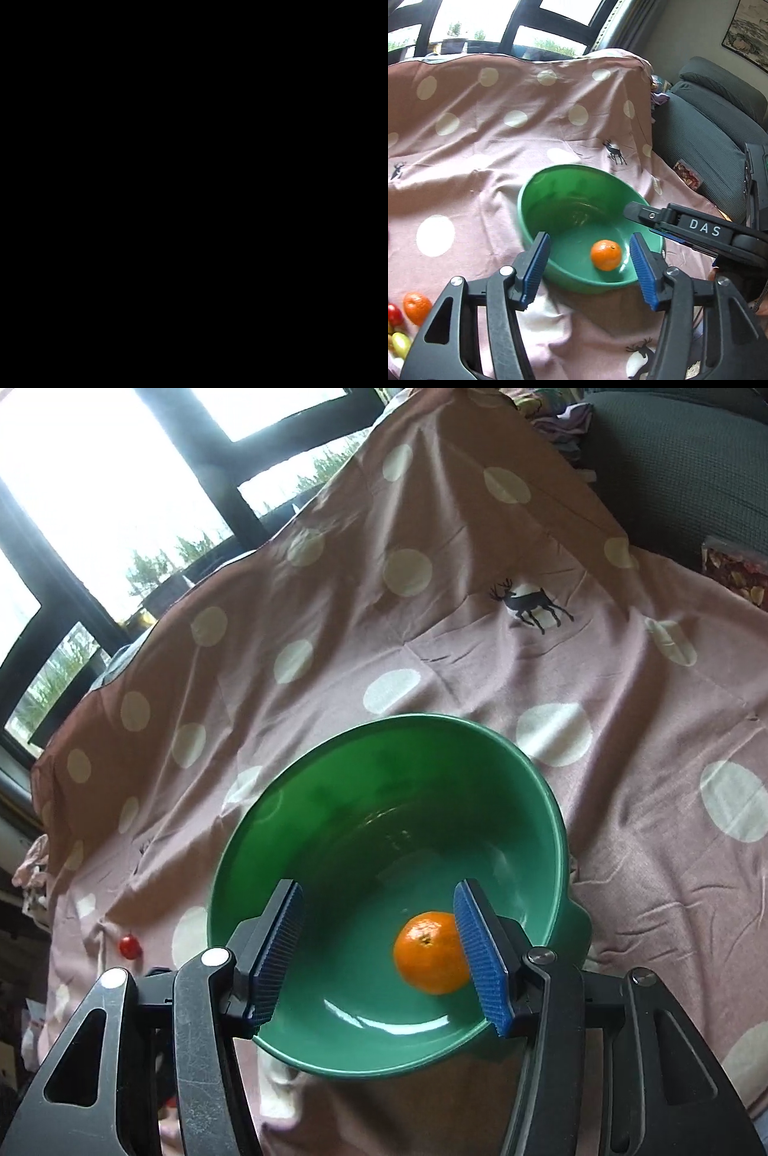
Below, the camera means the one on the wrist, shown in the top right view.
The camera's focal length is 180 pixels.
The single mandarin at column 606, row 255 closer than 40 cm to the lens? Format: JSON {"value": true}
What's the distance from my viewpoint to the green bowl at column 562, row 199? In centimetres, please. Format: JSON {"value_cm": 31.3}
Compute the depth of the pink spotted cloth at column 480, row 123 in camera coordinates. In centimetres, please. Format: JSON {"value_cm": 38.2}
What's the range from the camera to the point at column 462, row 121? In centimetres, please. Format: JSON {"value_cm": 36.2}
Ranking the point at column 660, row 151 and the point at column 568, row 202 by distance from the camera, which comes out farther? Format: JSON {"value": "point at column 660, row 151"}
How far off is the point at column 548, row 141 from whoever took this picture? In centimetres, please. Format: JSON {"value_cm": 47.0}
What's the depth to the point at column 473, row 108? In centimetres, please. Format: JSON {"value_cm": 38.6}
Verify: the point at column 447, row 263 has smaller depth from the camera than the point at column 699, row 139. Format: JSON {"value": true}
